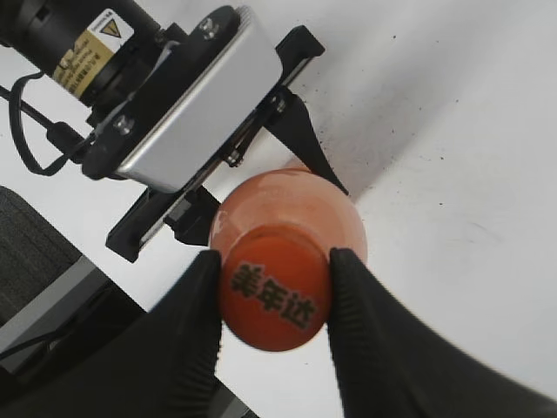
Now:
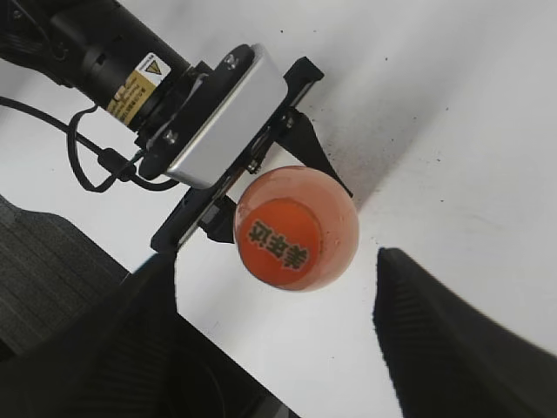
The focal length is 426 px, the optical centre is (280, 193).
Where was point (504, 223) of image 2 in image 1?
[507, 232]
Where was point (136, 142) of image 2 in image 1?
[88, 120]
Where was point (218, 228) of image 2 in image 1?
[188, 229]
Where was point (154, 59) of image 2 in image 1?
[112, 17]
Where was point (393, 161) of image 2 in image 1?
[392, 156]
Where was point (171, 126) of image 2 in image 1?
[127, 109]
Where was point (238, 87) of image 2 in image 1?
[218, 64]
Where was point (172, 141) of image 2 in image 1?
[126, 131]
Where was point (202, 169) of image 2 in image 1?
[166, 171]
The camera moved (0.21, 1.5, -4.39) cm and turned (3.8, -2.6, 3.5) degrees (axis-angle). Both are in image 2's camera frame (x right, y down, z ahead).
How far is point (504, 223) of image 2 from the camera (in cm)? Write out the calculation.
Same point in image 1: (507, 232)
Lens distortion: small
Corrected for the turn = (507, 232) rotated by (-3.8, 2.6, -3.5) degrees = (537, 247)
Parallax in x = 537 - 504 = 33 px
Pixels from centre = 537 - 280 = 257 px
Depth = (focal length * move right - pixels from centre * move ahead) / parallax = (426 * 0.21 - 257 * (-4.39)) / 33 = (89.46 - (-1128.23)) / 33 = 1217.69 / 33 = 36.9 cm
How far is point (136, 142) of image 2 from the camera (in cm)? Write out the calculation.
Same point in image 1: (88, 120)
Lens distortion: small
Corrected for the turn = (88, 120) rotated by (-3.8, 2.6, -3.5) degrees = (109, 161)
Parallax in x = 109 - 136 = -27 px
Pixels from centre = 109 - 280 = -171 px
Depth = (focal length * move right - pixels from centre * move ahead) / parallax = (426 * 0.21 - (-171) * (-4.39)) / (-27) = (89.46 - 750.69) / (-27) = -661.23 / (-27) = 24.5 cm
